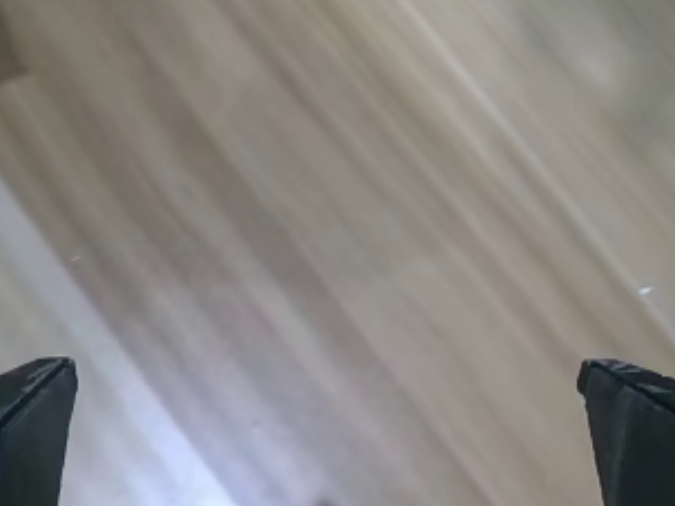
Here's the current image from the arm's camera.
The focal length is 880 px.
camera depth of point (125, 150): 24.5 centimeters
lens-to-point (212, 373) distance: 22.7 centimeters
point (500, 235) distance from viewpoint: 26.6 centimeters
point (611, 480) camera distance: 11.8 centimeters
